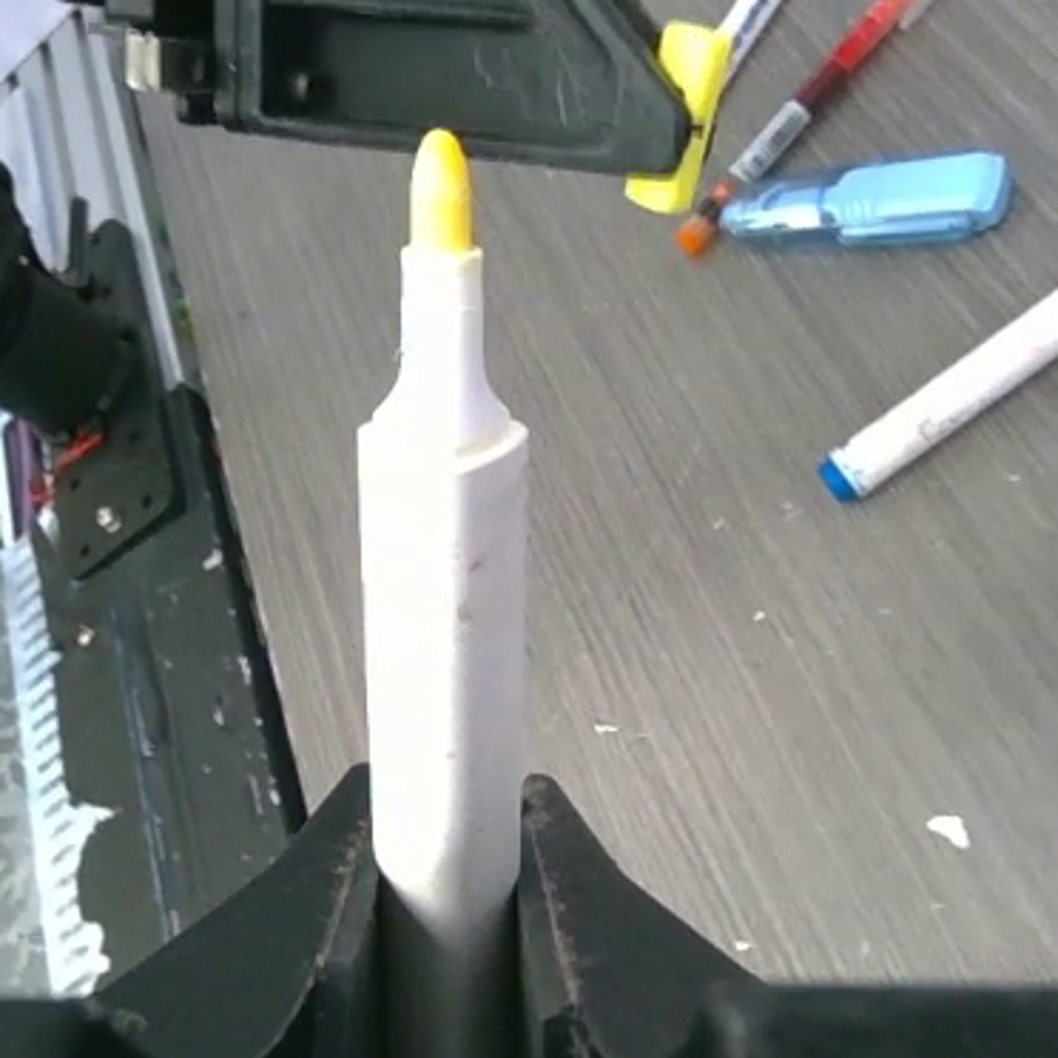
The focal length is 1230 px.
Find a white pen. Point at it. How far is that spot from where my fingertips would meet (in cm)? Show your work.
Where the fingertips would meet: at (446, 793), depth ≈ 14.9 cm
White pen: at (439, 436), depth ≈ 8.6 cm
Forward = object depth − fingertip depth = 8.6 − 14.9 = -6.3 cm
Right of the fingertips ≈ 0.1 cm
Down from the fingertips ≈ -3.2 cm
Distance = √(forward² + right² + down²) = √((-6.3)² + 0.1² + (-3.2)²) = 7.1 cm
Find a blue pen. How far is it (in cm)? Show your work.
Pixel: (934, 200)
Edges: (721, 224), (1012, 190)
Size in the image = √((1012 − 721)² + (224 − 190)²) = 293 px
Actual size ≈ 8.9 cm
Depth = focal length × actual size ÷ size in the image = 1230 × 8.9 ÷ 293 = 37.4 cm
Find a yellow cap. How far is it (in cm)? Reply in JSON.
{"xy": [439, 172], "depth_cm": 8.6}
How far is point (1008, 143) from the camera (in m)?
0.36
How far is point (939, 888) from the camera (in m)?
0.31
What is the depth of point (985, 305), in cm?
35.1
